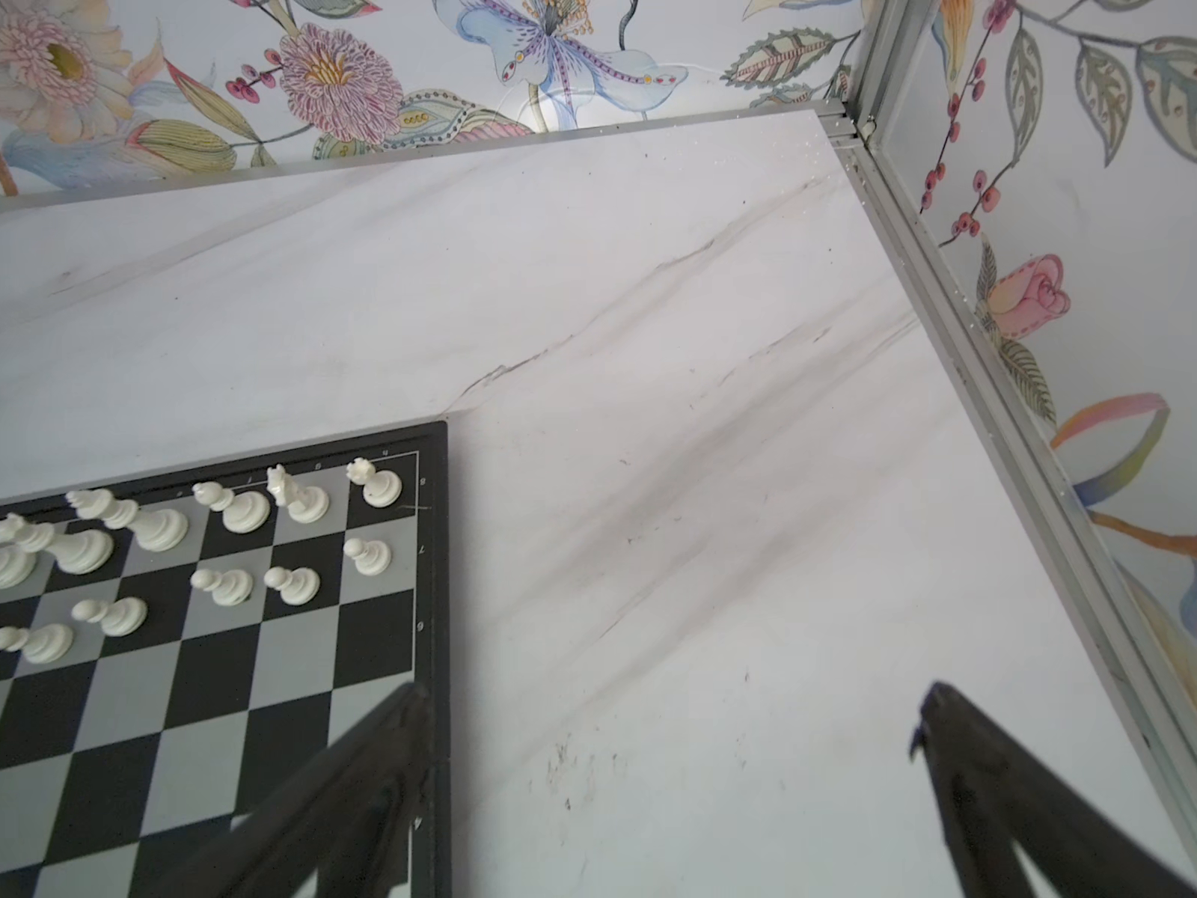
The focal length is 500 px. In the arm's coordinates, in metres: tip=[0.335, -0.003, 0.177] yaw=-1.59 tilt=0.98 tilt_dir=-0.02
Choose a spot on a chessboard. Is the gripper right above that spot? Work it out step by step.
Chessboard: pixel (132, 743)
Spot straight below the gripper: (666, 723)
Error right in the image ≈ -0.231 m
Error up in the image ≈ -0.005 m
Image right, in the arm's axes = (cos(yaw), sin(yaw)) = (cos(-1.59), sin(-1.59)) = (-0.019, -1.000)
Image up, in the arm's axes = (-sin(yaw), cos(yaw)) = (1.000, -0.019)
Move = error right · image right + error up · image up = -0.231 · (-0.019, -1.000) + (-0.005) · (1.000, -0.019) = (-0.001, 0.231) m
Target = tip + move = (0.335, -0.003) + (-0.001, 0.231) = (0.334, 0.228) m
Distance to move = √((-0.001)² + 0.231²) = 0.231 m
Lined up (within 0.02 m)? 0.231 ≥ 0.02, so no
